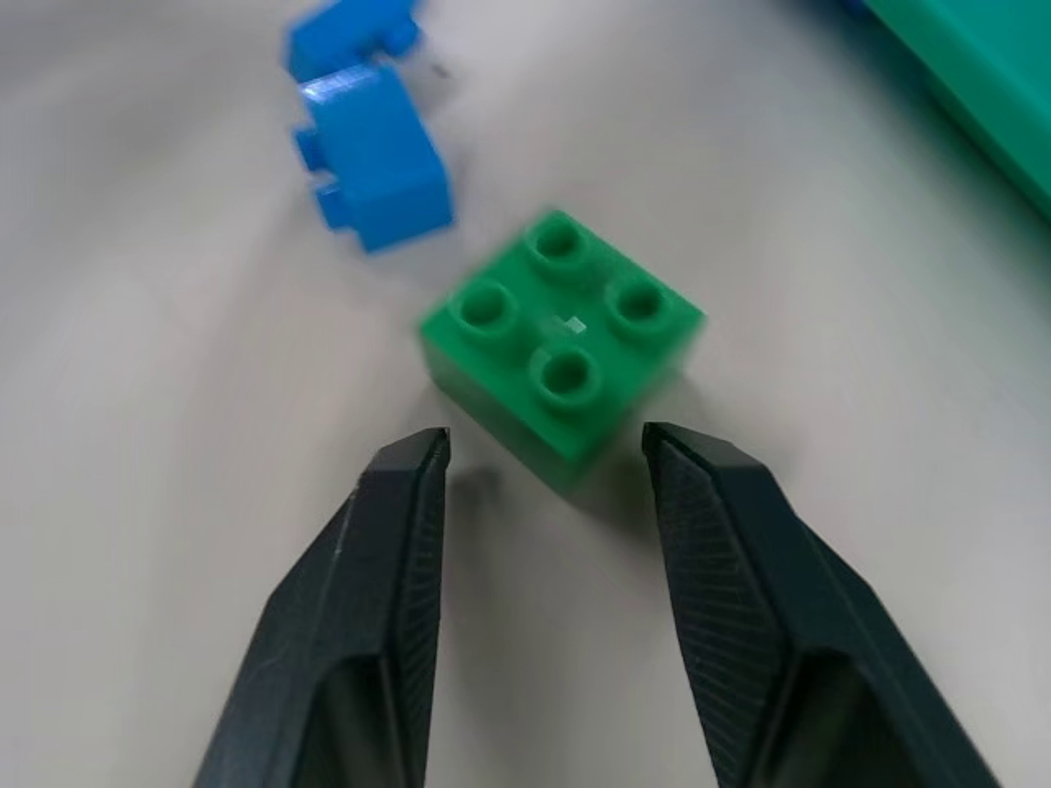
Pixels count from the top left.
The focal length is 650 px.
If the blue block at pixel (385, 189) slides left in the image, does the sideways gap between it and the green block at pixel (555, 337) get smaller?
Answer: No.
Suppose the green block at pixel (555, 337) leans over sideways onto the blue block at pixel (385, 189). Which side of the green block at pixel (555, 337) should be propped, right or left, camera's view?
Answer: Left.
